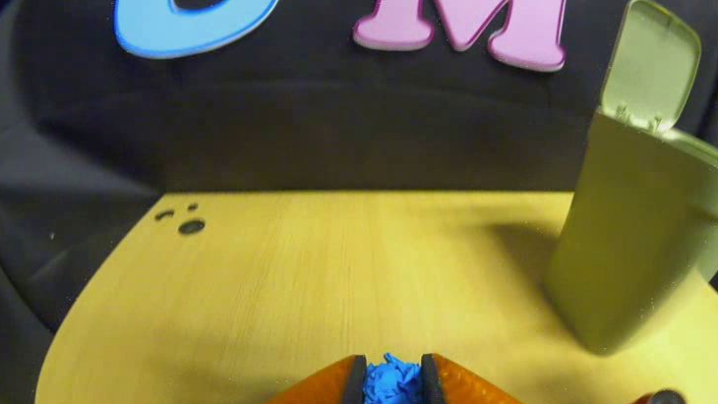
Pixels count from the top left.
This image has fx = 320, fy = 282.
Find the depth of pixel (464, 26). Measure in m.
about 0.377m
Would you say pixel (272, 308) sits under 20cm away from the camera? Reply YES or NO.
NO
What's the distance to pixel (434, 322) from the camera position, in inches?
about 13.5in
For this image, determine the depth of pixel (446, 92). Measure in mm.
about 468mm
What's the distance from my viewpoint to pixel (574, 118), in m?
about 0.482m
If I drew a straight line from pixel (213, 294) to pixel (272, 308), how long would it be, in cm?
about 9.3cm
